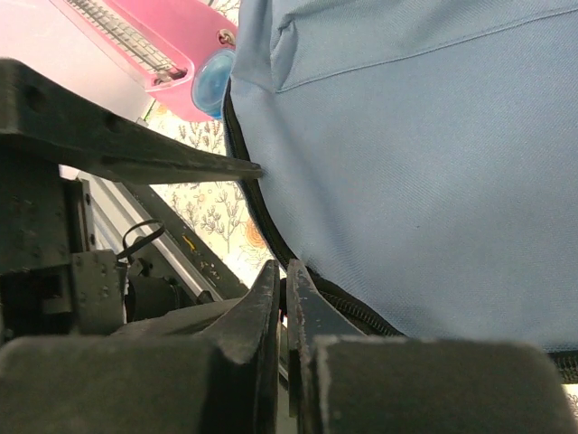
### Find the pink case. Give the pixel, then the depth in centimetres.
[157, 45], 38.5 cm

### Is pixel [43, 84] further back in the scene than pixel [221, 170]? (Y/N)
N

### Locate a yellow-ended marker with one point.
This photo doesn't show any yellow-ended marker.

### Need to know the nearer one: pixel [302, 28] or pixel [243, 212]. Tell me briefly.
Between pixel [302, 28] and pixel [243, 212], the one more in the foreground is pixel [302, 28].

